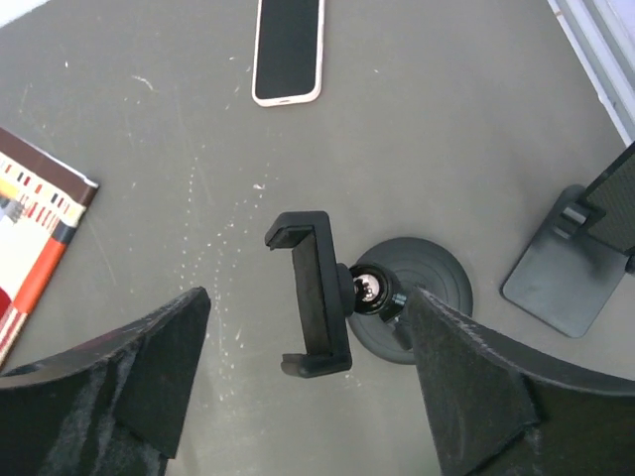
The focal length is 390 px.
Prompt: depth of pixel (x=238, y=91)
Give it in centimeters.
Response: ~44.1 centimeters

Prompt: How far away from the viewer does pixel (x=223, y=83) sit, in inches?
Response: ~17.6 inches

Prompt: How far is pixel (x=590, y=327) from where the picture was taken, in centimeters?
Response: ~31.4 centimeters

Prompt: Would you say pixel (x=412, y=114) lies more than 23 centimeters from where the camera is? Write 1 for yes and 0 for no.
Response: 1

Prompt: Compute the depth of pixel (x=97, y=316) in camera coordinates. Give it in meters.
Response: ~0.441 meters

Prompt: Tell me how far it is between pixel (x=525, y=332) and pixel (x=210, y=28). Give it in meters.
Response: ~0.474 meters

